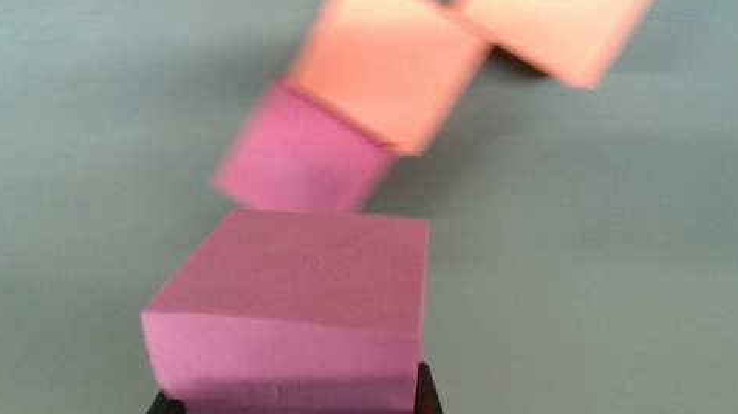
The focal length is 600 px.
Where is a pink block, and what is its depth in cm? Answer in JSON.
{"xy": [283, 332], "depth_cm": 12.2}
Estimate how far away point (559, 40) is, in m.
0.231
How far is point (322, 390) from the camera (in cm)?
12.5
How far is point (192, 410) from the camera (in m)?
0.133
